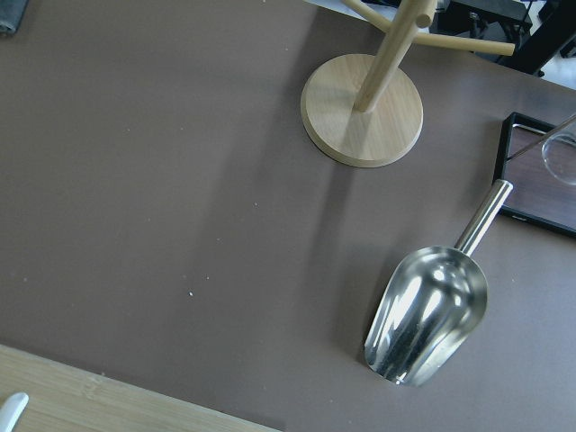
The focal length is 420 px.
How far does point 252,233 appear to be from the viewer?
0.457m

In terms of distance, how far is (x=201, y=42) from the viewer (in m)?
0.519

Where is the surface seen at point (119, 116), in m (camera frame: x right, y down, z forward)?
(-0.196, -0.113, 0.481)

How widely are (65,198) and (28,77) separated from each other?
159 mm

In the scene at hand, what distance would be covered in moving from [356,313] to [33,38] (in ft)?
1.634

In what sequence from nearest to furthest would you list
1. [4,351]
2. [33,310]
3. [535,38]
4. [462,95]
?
[4,351], [33,310], [462,95], [535,38]

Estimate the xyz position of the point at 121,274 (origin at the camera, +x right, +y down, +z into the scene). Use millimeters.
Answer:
(-174, 62, 432)

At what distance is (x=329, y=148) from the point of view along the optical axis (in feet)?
1.588

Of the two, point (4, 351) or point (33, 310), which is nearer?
point (4, 351)

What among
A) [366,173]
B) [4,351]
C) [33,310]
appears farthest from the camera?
[366,173]

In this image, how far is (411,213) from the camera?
1.578 ft

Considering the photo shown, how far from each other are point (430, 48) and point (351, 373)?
42.1cm

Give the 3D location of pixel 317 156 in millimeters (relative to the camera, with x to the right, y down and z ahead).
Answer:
(33, -69, 491)

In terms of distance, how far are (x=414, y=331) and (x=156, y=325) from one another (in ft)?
0.858

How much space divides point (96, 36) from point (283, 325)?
411mm

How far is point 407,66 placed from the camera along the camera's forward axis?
1.767ft

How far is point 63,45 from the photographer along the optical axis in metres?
0.500

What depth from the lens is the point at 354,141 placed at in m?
0.488

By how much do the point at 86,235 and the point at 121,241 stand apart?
37 millimetres

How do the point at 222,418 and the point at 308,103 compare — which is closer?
the point at 222,418

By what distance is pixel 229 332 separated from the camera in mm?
426

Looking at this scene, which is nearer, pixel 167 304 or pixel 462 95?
pixel 167 304

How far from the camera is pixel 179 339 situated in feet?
1.376
